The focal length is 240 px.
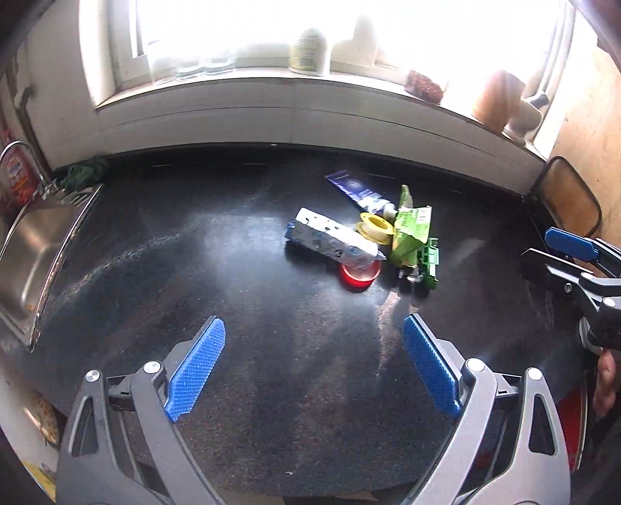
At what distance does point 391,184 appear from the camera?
44.2 centimetres

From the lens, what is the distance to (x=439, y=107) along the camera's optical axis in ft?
1.08

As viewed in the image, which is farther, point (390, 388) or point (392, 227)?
point (392, 227)

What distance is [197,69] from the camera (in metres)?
0.31

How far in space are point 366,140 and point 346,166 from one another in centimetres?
6.7

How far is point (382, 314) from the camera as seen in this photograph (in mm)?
285

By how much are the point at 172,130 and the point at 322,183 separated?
1.070 feet

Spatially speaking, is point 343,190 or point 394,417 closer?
point 394,417

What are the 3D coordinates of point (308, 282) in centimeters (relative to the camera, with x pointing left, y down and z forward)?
(0.4, 3.9, 30.2)

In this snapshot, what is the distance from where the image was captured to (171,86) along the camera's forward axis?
0.976 feet

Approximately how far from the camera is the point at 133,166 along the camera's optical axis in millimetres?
411

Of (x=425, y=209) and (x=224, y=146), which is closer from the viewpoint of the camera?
(x=425, y=209)

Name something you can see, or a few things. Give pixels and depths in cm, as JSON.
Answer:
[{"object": "red lid", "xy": [359, 274], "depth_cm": 29.7}, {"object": "green wrapper", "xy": [413, 229], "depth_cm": 30.8}, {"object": "dark blue tube", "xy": [355, 187], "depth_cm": 40.4}, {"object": "yellow tape reel", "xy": [375, 227], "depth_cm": 31.9}, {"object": "black countertop", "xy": [163, 272], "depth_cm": 28.4}]

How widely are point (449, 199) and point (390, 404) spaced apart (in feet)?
1.36

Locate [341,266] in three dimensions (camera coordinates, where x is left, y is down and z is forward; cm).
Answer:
(-3.8, 1.9, 30.5)

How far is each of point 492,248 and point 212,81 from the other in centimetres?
60.9

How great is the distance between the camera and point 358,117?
37.0cm

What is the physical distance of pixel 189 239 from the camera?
32.1cm
